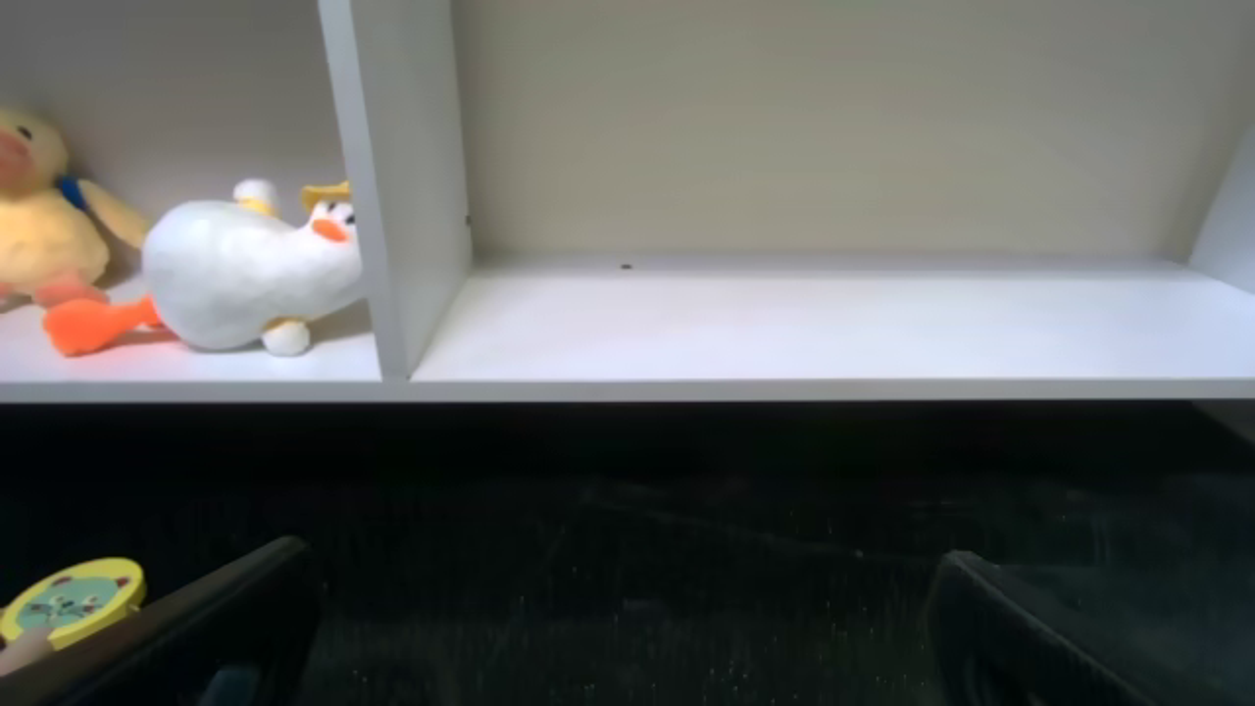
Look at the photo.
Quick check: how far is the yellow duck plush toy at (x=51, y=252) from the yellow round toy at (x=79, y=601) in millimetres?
220 millimeters
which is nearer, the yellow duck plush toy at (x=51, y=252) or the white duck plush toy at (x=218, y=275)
the white duck plush toy
